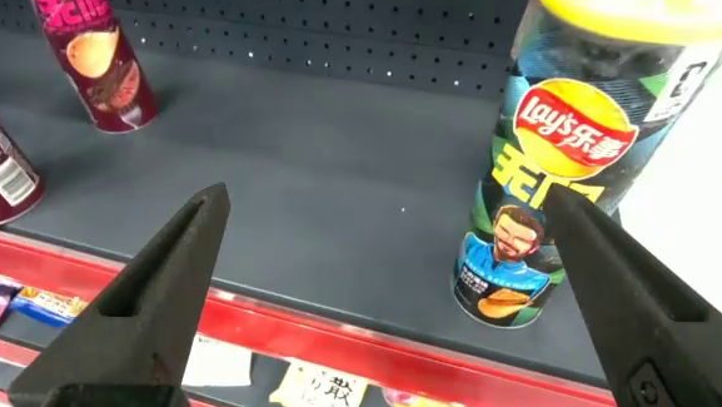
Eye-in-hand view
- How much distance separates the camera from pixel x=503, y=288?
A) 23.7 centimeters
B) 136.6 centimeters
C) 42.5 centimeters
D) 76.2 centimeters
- A
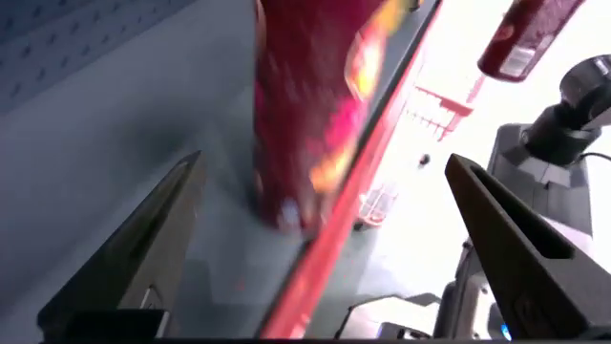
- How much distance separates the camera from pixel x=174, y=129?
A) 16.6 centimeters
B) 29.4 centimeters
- B
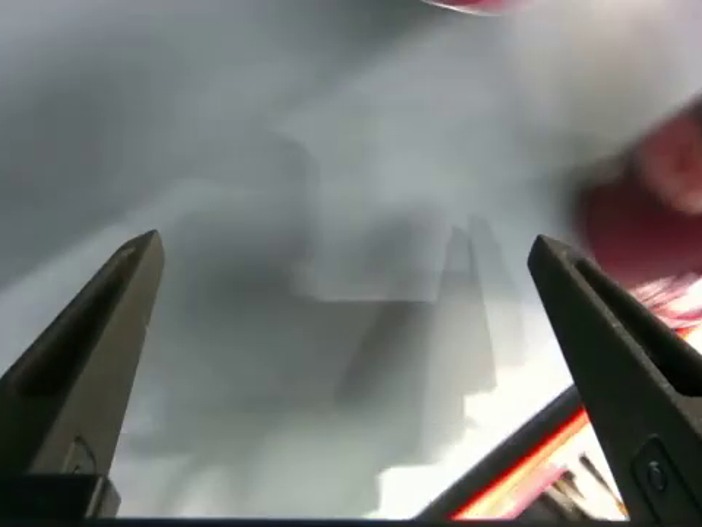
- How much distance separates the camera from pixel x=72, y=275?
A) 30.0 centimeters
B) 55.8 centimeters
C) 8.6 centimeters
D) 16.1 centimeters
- D
